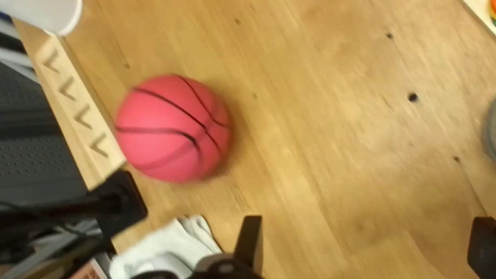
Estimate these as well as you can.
**Question:** I'm curious how wide the ball is. Use cm. Roughly is fine. Leave out the unit.
**Answer:** 11

